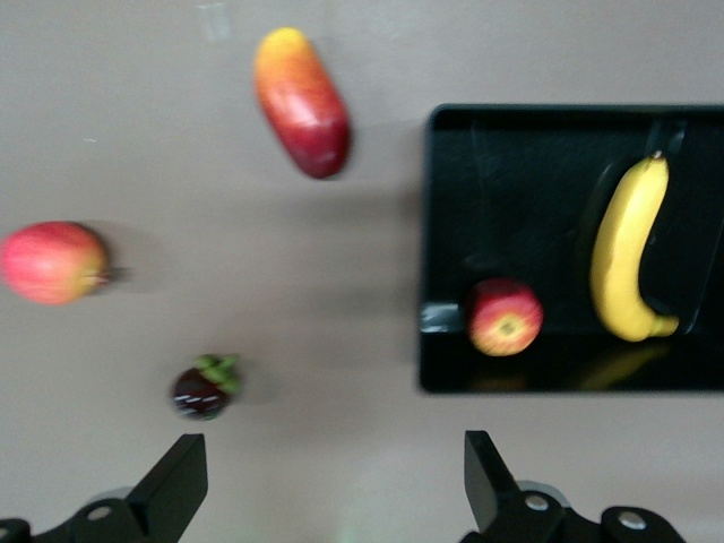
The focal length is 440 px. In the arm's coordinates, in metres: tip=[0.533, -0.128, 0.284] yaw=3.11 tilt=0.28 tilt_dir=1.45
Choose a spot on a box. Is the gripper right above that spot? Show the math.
Box: at (532, 182)
Where the gripper would land: (361, 232)
Gap right in the image ≈ 0.165 m
Gap up in the image ≈ 0.046 m
Image right, in the arm's axes = (cos(yaw), sin(yaw)) = (cos(3.11), sin(3.11)) = (-1.000, 0.032)
Image up, in the arm's axes = (-sin(yaw), cos(yaw)) = (-0.032, -1.000)
Move = gap right · image right + gap up · image up = 0.165 · (-1.000, 0.032) + 0.046 · (-0.032, -1.000) = (-0.166, -0.041) m
Target = tip + move = (0.533, -0.128) + (-0.166, -0.041) = (0.367, -0.169) m
Length of the move = √((-0.166)² + (-0.041)²) = 0.171 m
Lined up (within 0.02 m)? 0.171 ≥ 0.02, so no
